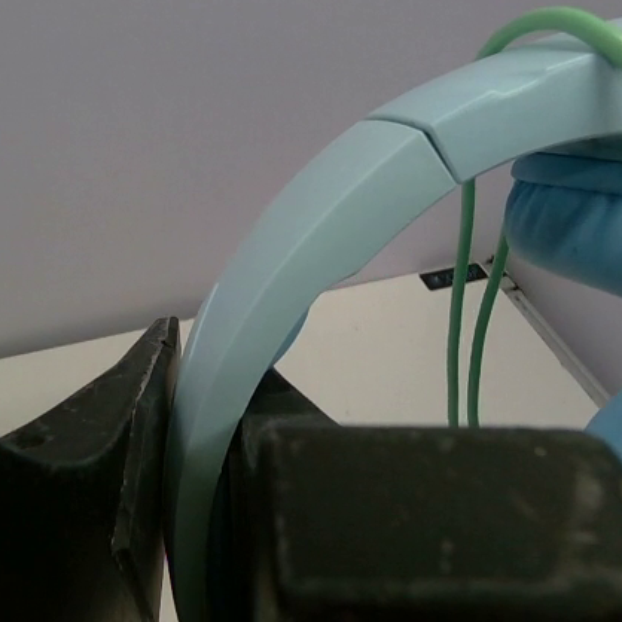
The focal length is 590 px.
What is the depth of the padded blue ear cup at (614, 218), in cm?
9.7
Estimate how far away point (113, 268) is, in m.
0.654
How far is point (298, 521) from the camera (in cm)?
3.2
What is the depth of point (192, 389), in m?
0.088
